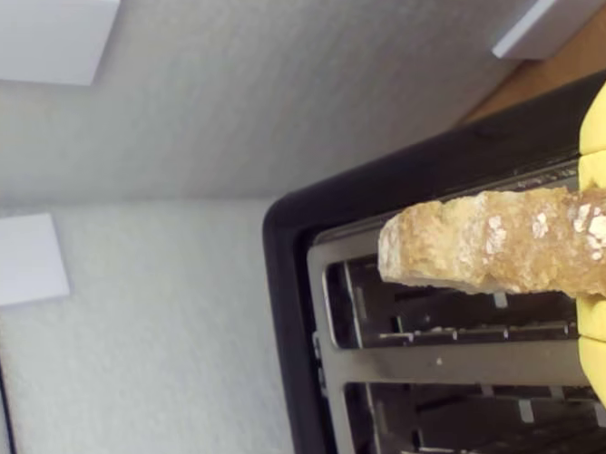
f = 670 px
**Question:** Tell me which of pixel [136, 46] and pixel [71, 165] sits nearer to the lens.
**Answer:** pixel [136, 46]

**Question:** Figure out the depth difference between pixel [249, 132] and the closer toaster at pixel [307, 294]
In centimetres, please.
**Answer:** roughly 12.5 centimetres

**Question:** In terms of depth, which comes first from the camera: pixel [161, 84] or pixel [366, 345]?
**Answer:** pixel [366, 345]

